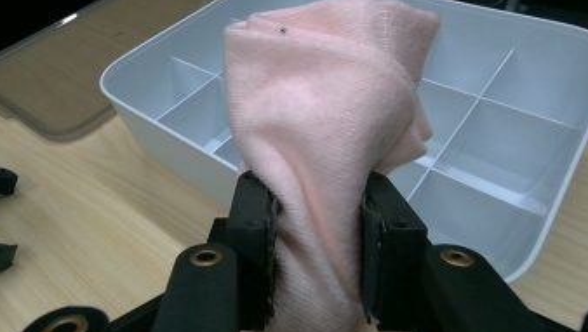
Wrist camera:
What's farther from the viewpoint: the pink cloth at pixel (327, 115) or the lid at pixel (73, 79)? lid
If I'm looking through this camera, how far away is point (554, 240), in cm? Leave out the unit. 25.7
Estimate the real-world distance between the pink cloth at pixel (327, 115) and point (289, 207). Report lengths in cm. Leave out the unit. 2.3
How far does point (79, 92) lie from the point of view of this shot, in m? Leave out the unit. 0.410
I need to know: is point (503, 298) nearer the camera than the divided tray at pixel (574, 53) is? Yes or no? Yes
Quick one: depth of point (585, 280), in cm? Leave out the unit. 23.8
